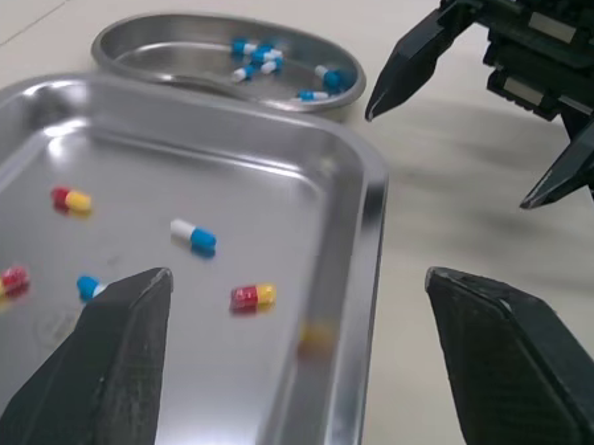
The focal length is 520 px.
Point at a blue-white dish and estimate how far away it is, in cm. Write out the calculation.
Location: (164, 57)
Opposite edges: (103, 30), (366, 85)
Apparent span = √((366 - 103)² + (85 - 30)²) = 269 px
Physical span ≈ 17.8 cm
Distance from the camera = focal length × physical span / apparent span = 520 × 17.8 / 269 = 34.4 cm
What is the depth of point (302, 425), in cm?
16.4
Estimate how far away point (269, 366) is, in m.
0.19
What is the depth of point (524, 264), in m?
0.24
